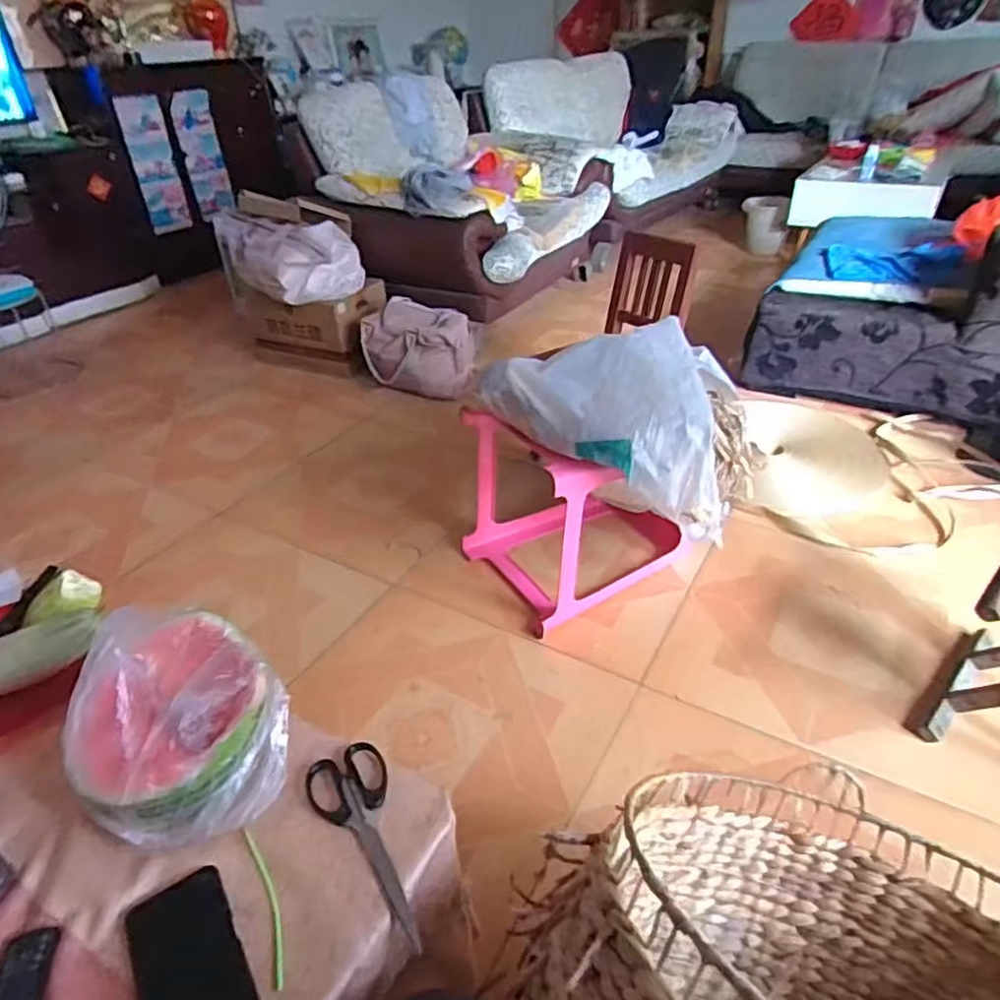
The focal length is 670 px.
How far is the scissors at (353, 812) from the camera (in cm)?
61.1
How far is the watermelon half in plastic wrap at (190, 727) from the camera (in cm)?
61.2
